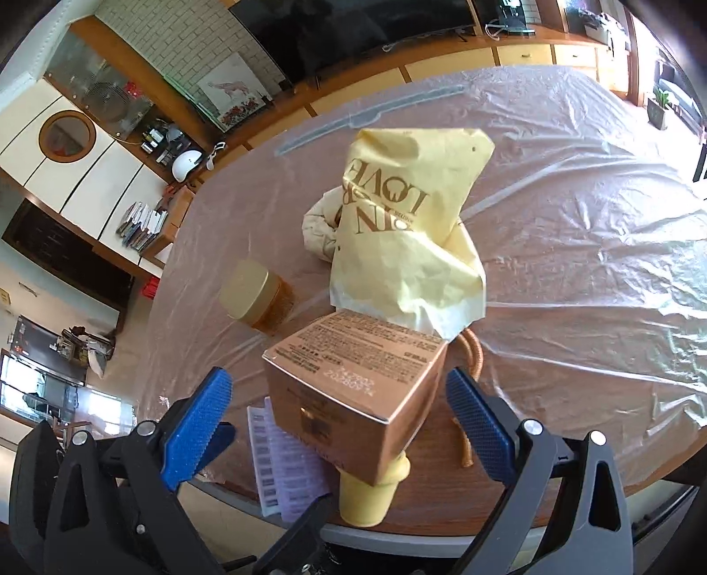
Find the depth of the point at (437, 188).
Answer:
130mm
Find the real distance, not the image one, between the point at (446, 438) and the point at (408, 224).
Answer:
109mm
how about the point at (320, 89), is it farther than 1000mm from the camera
Answer yes or no.
Answer:
yes
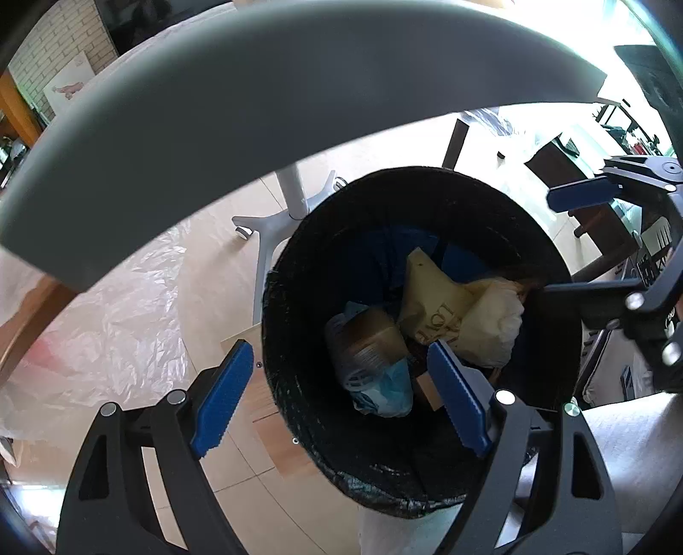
Find the depth of the point at (191, 334).
Answer:
819mm
Find the real distance, not the image one, between the point at (217, 349) and the point at (354, 172).
Answer:
883mm
how about the point at (453, 133), is it farther than 500mm from the camera
Answer yes or no.
Answer:
yes
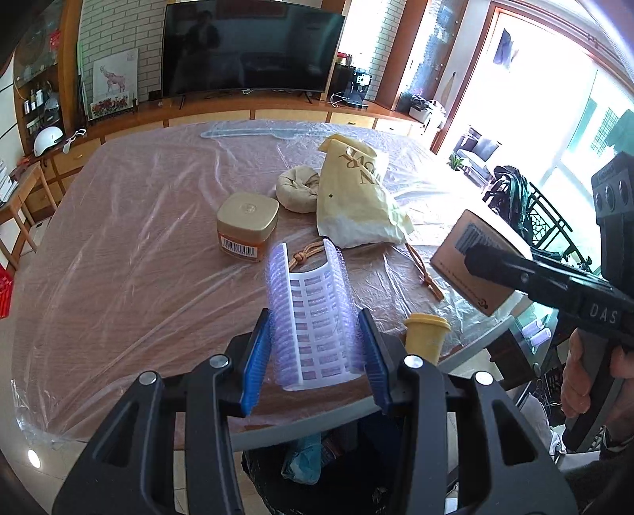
Find the depth of the point at (499, 121).
Answer:
2093mm
Find the real distance, not the image one, between the point at (174, 180) and the point at (179, 84).
Answer:
1565mm
how about the point at (463, 181), is it farther than 300mm from the camera
Answer yes or no.
Answer:
yes
